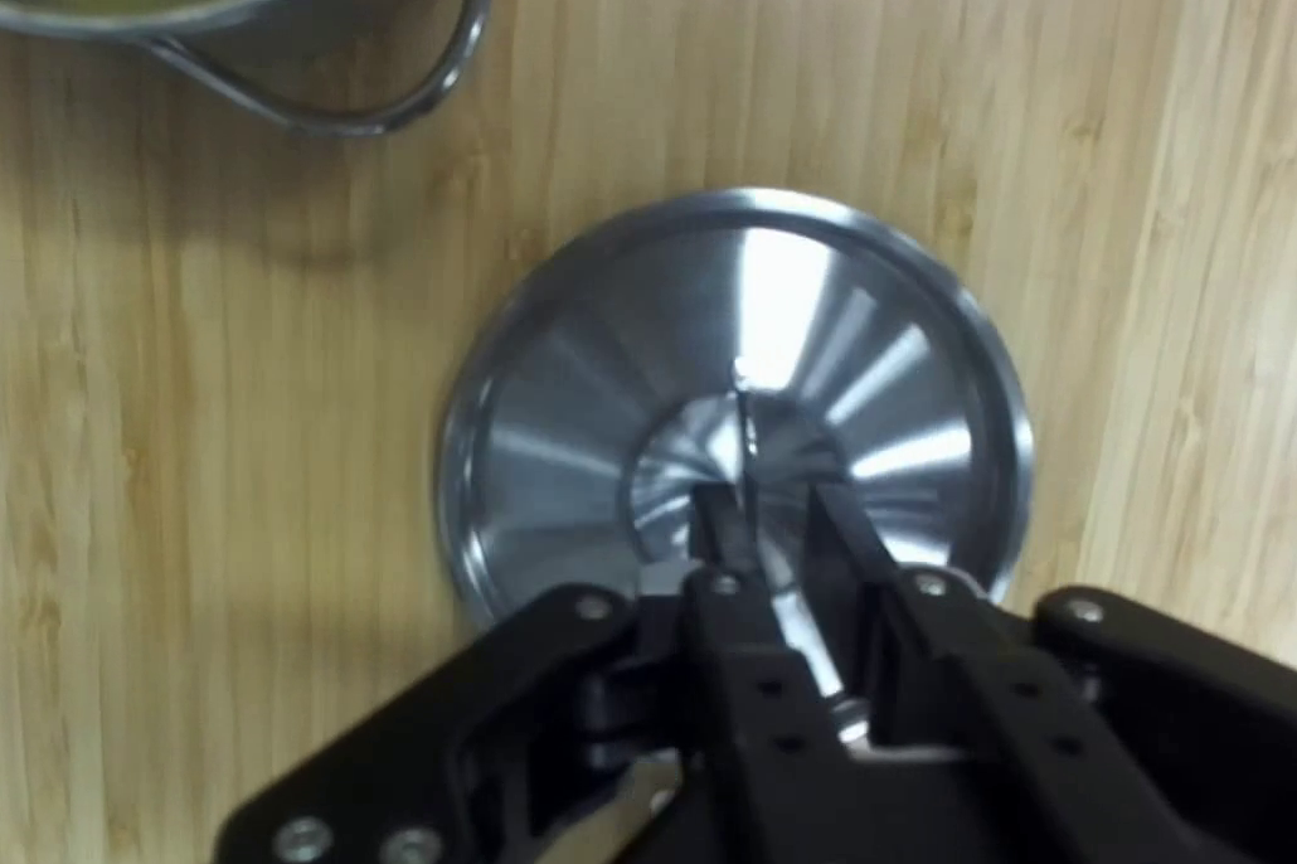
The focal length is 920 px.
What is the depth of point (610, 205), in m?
0.177
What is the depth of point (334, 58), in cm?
17.0
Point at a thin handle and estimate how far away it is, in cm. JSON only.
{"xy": [359, 124], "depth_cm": 16.7}
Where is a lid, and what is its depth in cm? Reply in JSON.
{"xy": [746, 344], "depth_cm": 17.7}
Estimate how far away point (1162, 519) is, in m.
0.200
